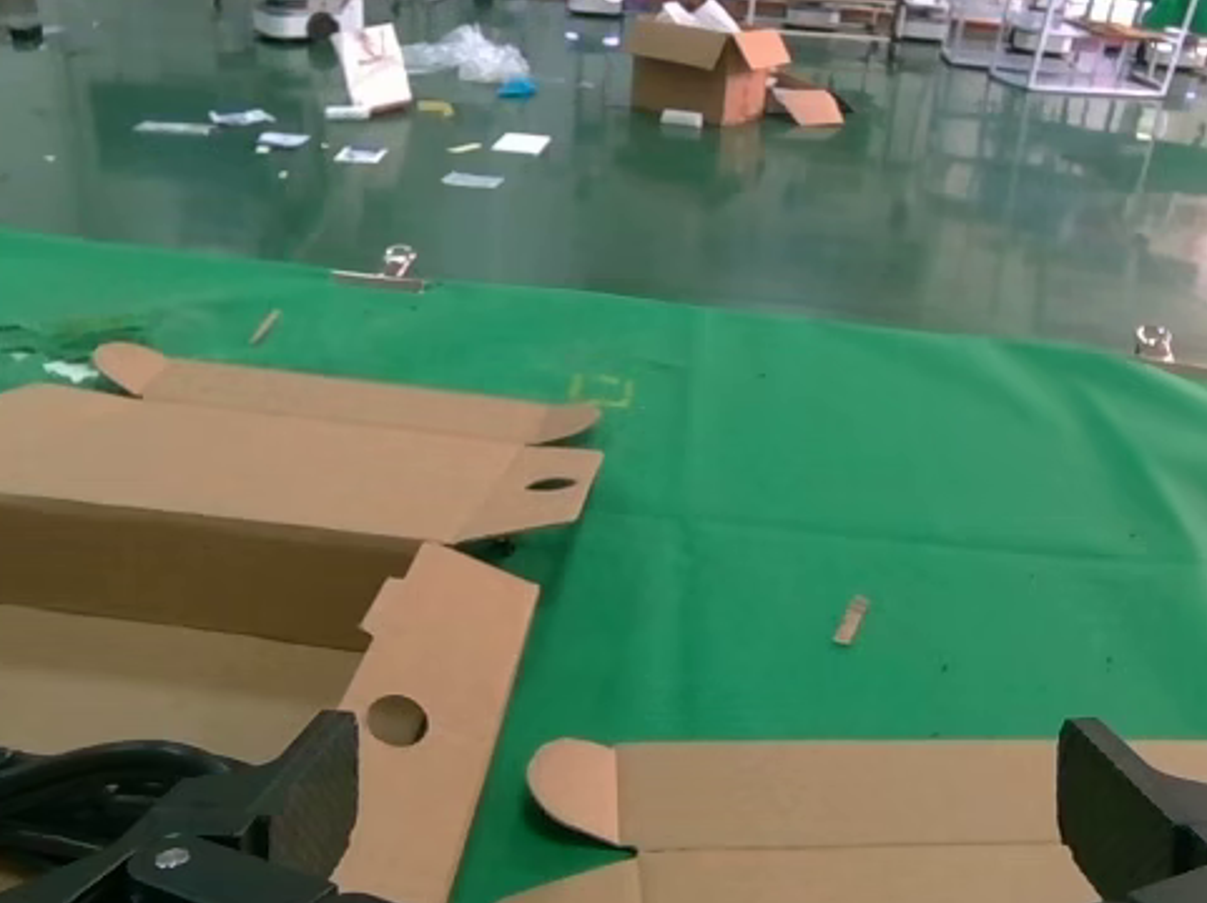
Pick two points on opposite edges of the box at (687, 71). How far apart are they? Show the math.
True size ≈ 54.6 cm
Edges: (633, 66), (766, 79)
Apparent size = √((766 - 633)² + (79 - 66)²) = 134 px
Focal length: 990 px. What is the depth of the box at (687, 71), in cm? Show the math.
Depth = focal length × true size / apparent size = 990 × 54.6 / 134 = 403.4 cm
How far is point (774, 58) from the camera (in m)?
4.079
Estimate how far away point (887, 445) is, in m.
0.584
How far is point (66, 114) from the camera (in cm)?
346.7
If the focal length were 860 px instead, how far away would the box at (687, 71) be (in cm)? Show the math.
Depth = focal length × true size / apparent size = 860 × 54.6 / 134 = 350.4 cm
